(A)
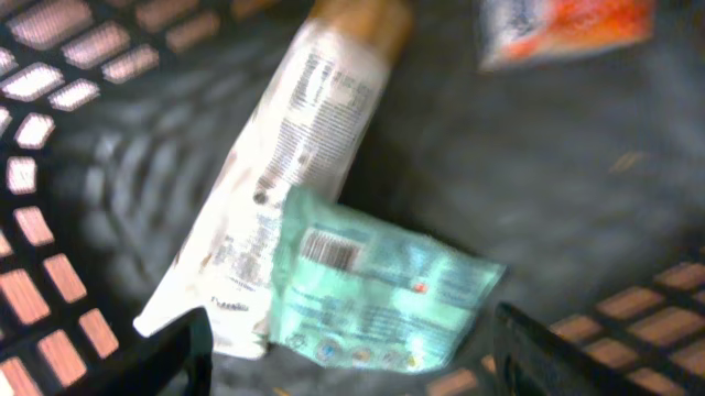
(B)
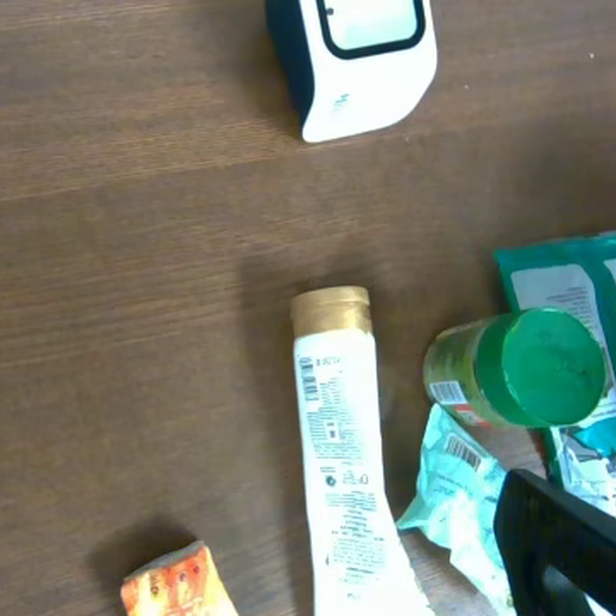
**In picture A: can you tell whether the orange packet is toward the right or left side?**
Right.

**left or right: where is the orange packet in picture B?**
Left.

